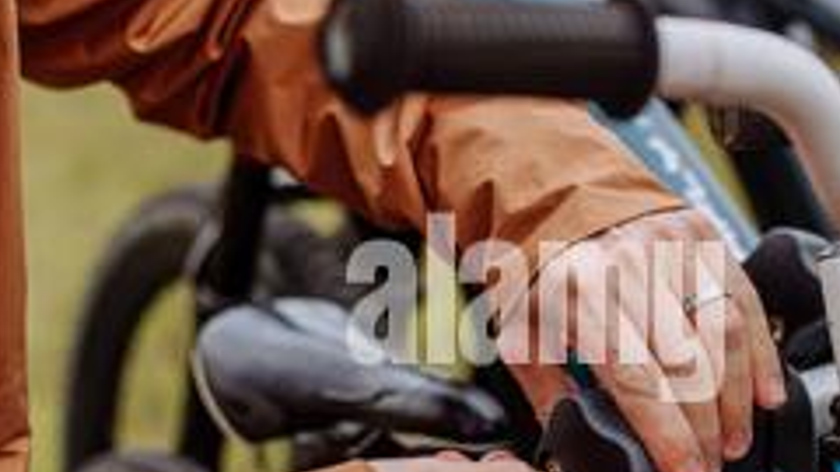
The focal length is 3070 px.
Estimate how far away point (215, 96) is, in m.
1.534
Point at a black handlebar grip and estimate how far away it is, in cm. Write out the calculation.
Pixel: (484, 47)
Endpoints: (323, 36), (659, 61)
Size in the image = sqrt((659 - 323)**2 + (61 - 36)**2) = 337 px
True size ~ 10.6 cm
Depth = focal length * true size / size in the image = 3070 * 10.6 / 337 = 96.6 cm
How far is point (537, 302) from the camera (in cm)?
132.8
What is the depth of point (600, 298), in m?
1.280
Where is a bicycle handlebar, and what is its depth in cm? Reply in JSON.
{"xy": [750, 78], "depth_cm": 103.4}
